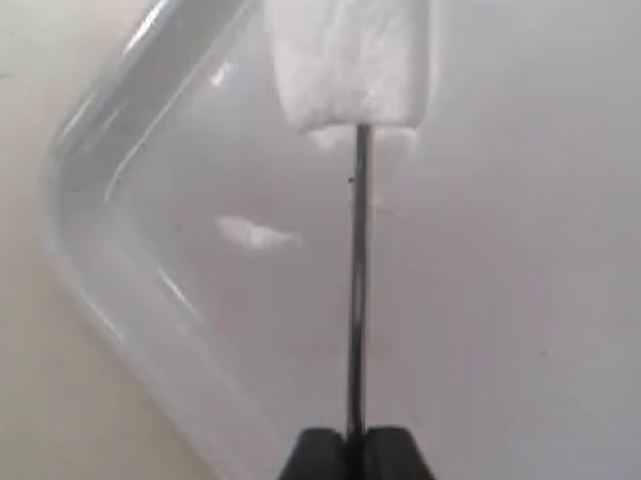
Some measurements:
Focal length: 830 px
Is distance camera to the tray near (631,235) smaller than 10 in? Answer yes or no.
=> yes
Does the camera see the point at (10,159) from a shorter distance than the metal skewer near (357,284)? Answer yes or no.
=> no
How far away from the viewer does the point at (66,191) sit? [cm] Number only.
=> 23.2
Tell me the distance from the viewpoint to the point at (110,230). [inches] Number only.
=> 9.1
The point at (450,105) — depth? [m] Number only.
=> 0.194
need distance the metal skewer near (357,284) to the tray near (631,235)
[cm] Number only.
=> 6.3
